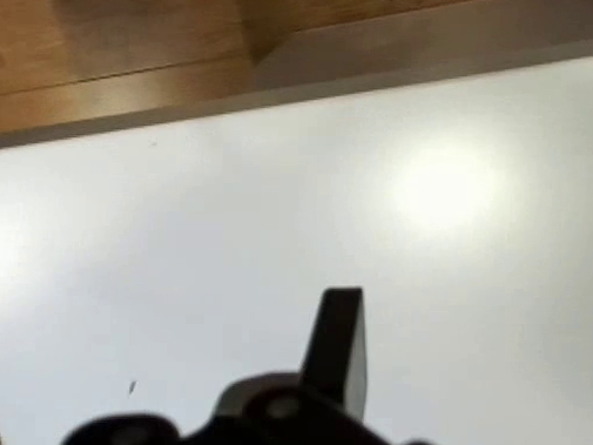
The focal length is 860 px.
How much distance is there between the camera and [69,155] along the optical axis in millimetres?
348

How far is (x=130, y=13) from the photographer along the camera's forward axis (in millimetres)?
1123

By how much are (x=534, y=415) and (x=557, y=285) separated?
2.43 inches

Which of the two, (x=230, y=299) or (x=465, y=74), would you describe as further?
(x=230, y=299)

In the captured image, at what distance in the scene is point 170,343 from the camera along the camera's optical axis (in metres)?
0.37

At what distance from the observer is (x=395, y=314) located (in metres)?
0.35

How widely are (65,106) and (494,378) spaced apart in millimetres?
934

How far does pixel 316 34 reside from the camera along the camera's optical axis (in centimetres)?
101.3

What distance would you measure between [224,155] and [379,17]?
0.77 metres

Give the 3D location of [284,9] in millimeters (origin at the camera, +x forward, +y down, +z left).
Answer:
(1088, -264, 12)

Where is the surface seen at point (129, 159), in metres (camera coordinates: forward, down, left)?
(0.344, -0.024, 0.062)

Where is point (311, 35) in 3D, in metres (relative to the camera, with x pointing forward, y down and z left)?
(1.031, -0.221, -0.020)

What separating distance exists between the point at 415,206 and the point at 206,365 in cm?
11.4

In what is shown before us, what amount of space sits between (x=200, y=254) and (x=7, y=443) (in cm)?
13.5

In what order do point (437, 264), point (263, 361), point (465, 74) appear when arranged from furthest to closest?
1. point (263, 361)
2. point (437, 264)
3. point (465, 74)

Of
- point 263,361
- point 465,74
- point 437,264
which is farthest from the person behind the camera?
point 263,361

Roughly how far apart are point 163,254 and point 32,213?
0.175 ft

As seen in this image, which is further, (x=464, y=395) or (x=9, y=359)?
(x=9, y=359)

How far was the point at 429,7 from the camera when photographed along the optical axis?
1052mm

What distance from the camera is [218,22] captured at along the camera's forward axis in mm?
1107

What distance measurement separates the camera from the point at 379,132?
0.32 m

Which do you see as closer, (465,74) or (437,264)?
(465,74)

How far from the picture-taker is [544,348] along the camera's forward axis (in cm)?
34.1
